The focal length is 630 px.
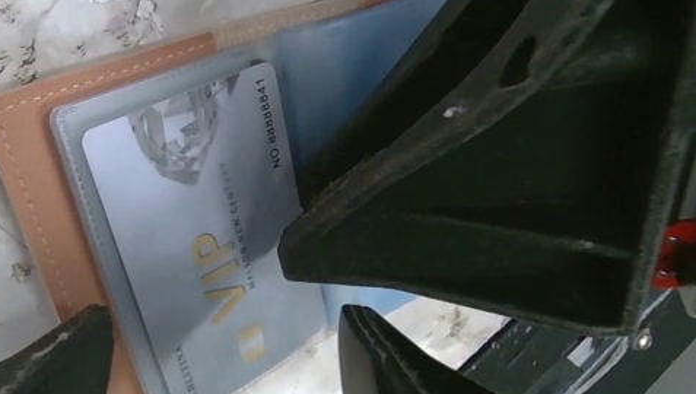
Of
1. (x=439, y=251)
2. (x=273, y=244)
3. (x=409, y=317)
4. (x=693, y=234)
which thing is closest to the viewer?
(x=693, y=234)

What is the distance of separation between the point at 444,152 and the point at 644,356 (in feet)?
0.907

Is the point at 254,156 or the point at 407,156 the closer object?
the point at 407,156

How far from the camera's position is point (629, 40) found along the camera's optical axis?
4.21 inches

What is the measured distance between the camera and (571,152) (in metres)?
0.130

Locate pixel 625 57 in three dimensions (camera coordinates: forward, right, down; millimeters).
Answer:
(108, 43, -22)

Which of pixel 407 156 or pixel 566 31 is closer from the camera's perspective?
pixel 566 31

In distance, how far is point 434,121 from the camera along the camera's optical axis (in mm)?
130

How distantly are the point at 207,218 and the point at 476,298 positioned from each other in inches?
2.69

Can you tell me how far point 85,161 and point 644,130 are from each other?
11.1cm

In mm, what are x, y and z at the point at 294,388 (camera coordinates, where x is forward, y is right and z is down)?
(210, -18, 65)

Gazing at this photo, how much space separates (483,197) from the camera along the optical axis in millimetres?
140

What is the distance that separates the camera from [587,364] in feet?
1.053

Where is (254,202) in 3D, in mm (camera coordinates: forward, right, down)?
(168, -25, 1)

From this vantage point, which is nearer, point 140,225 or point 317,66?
point 140,225

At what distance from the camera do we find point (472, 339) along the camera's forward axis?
0.861ft

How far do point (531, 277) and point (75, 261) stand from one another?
10.6cm

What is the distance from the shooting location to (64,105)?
13.3cm

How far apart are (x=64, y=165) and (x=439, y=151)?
0.267 ft

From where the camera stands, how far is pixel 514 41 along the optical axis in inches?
4.56

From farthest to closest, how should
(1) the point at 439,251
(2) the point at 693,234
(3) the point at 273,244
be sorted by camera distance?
1. (3) the point at 273,244
2. (1) the point at 439,251
3. (2) the point at 693,234

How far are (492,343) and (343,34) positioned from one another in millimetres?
157

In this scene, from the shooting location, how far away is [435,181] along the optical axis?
13.8 centimetres
